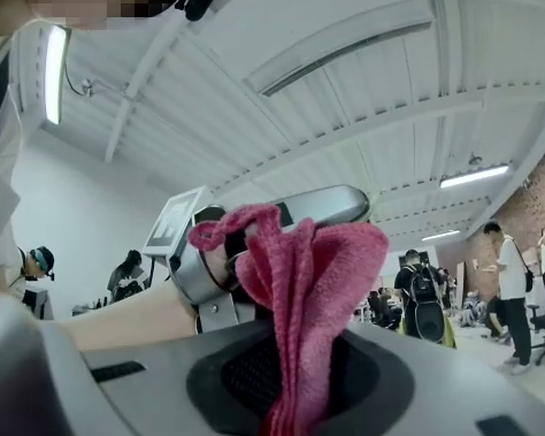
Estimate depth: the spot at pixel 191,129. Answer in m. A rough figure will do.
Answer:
2.0 meters
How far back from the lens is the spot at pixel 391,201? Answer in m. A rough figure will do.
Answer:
2.8 meters
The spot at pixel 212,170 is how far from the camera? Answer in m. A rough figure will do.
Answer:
2.8 meters
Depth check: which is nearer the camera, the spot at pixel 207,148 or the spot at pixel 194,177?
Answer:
the spot at pixel 207,148
